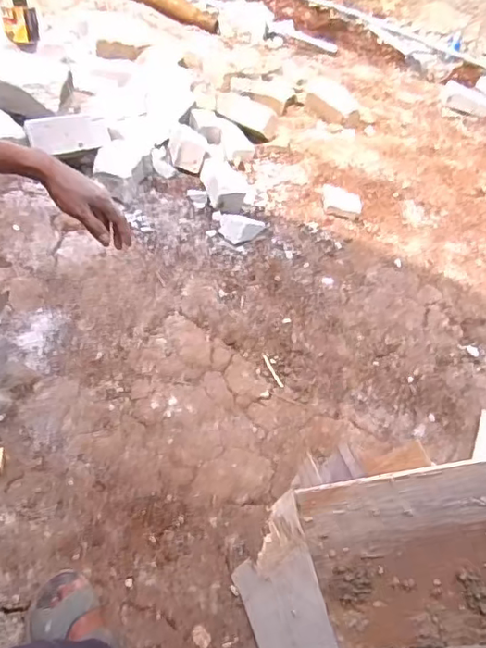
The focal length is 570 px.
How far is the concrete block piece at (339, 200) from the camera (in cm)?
164.5
